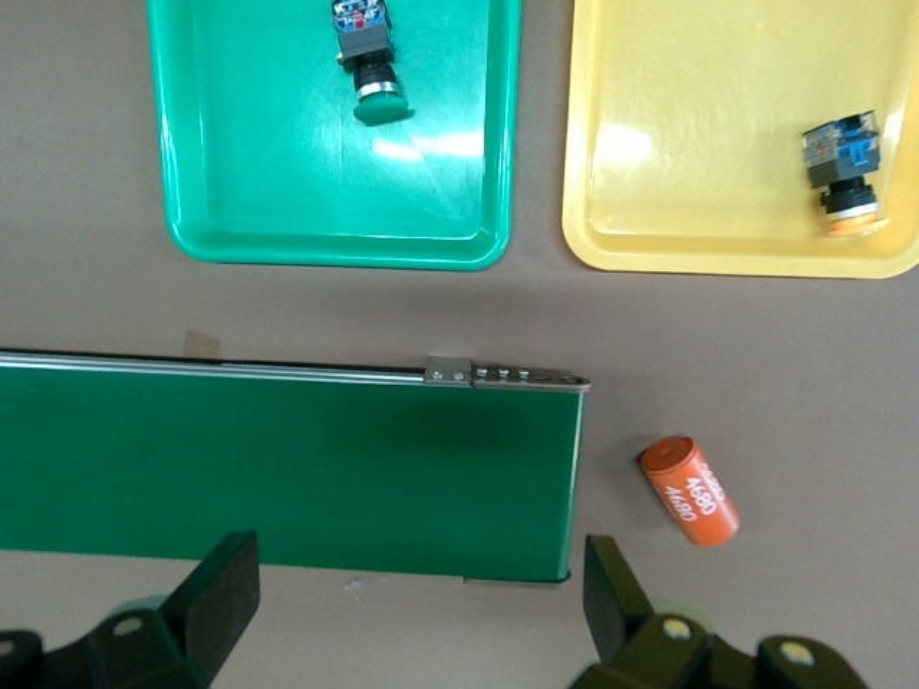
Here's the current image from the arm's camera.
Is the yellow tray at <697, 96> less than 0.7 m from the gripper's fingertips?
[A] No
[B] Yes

B

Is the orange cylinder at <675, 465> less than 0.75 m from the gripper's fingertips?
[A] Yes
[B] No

A

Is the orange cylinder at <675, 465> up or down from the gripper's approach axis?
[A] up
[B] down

B

